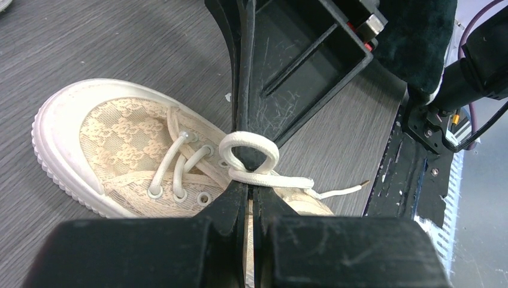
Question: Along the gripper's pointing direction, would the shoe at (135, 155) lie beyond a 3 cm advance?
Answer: nope

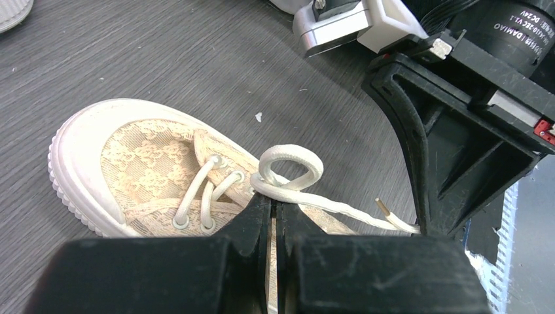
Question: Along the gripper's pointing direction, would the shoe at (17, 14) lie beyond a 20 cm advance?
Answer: nope

